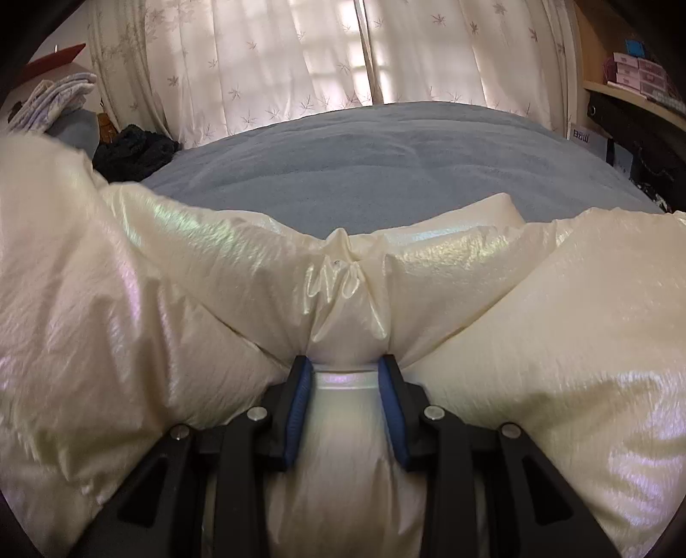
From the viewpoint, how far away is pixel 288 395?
3.44 inches

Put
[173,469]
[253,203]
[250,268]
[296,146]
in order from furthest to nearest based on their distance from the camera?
[296,146], [253,203], [250,268], [173,469]

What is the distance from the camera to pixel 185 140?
0.96 metres

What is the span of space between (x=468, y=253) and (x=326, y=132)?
48.9cm

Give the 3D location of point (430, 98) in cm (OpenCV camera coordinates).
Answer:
(34.8, -80.0, 80.2)

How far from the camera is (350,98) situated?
2.870 feet

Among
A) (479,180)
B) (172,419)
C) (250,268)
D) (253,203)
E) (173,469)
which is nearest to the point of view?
(173,469)

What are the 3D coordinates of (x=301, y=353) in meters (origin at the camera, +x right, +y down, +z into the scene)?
(-0.020, 0.027, 0.118)

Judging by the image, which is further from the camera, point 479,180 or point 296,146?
point 296,146

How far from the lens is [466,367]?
0.305ft

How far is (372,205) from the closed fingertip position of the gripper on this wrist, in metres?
0.17

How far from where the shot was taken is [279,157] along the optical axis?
0.40 m

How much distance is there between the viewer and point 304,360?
11.1cm

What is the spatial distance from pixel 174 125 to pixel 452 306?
4.747 feet

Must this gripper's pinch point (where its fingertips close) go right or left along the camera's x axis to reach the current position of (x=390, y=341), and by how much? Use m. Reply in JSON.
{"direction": "right", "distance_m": 0.019}

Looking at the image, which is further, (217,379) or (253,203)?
(253,203)

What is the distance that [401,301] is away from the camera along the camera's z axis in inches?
4.52

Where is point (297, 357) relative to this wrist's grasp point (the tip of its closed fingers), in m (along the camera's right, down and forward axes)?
(-0.022, -0.009, -0.016)

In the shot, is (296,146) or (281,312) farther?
(296,146)

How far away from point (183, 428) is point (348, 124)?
649 millimetres

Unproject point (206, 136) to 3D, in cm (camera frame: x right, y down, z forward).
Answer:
(-66.6, -76.8, 97.3)

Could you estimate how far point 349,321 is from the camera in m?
0.11

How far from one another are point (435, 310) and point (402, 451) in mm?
64

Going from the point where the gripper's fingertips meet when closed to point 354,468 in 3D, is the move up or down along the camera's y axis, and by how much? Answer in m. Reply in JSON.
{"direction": "down", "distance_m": 0.022}

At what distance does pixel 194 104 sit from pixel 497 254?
1.37m

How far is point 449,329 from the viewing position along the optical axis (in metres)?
0.11

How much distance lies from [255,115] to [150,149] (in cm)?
51.1
